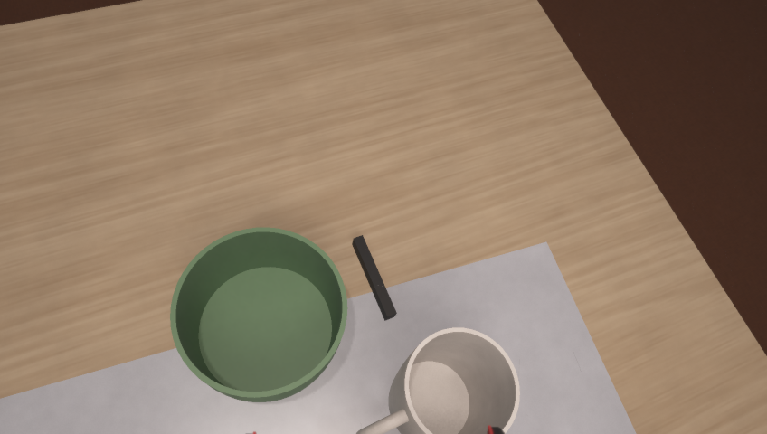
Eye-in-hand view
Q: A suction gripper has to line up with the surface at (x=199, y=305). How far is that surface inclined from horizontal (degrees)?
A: 84 deg
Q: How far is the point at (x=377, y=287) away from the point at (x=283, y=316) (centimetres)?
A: 9 cm
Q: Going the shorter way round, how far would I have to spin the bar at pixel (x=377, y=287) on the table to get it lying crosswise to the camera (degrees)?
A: 67 deg
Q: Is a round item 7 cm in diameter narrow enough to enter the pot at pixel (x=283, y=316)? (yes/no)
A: Yes
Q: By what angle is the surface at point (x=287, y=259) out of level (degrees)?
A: 85 deg
